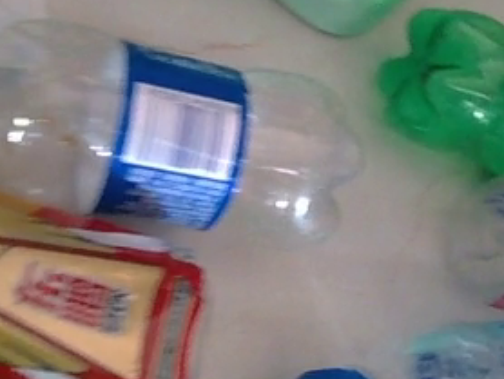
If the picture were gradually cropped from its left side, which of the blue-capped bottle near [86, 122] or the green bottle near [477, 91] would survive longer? the green bottle
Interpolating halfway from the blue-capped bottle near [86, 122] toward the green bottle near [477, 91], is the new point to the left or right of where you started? right
